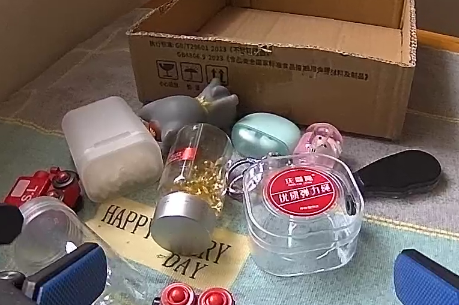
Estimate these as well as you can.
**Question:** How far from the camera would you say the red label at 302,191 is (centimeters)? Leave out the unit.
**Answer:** 28.2

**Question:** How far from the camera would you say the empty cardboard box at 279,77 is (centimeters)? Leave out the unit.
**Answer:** 37.2

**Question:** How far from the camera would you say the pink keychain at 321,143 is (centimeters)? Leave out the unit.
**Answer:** 34.0

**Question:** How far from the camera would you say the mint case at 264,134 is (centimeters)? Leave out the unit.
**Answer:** 36.0

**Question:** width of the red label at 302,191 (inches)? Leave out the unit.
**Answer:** 1.9

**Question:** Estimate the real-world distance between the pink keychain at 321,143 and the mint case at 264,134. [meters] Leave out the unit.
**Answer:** 0.048

